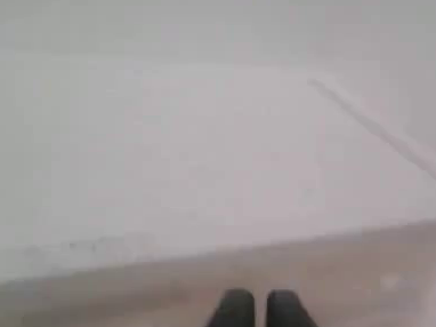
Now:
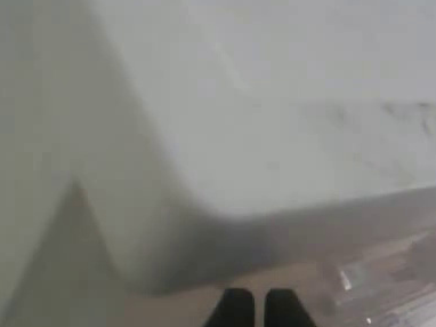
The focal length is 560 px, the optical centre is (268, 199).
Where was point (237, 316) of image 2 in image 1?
on the gripper
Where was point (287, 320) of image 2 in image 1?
on the gripper
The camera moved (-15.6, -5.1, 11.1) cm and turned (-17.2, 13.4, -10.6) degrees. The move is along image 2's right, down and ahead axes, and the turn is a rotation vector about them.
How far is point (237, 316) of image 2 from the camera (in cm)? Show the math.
Same point in image 1: it moves with the camera, so can't triangulate
Estimated depth ≈ 10.1 cm
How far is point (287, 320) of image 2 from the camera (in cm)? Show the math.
Same point in image 1: it moves with the camera, so can't triangulate
Estimated depth ≈ 9.7 cm
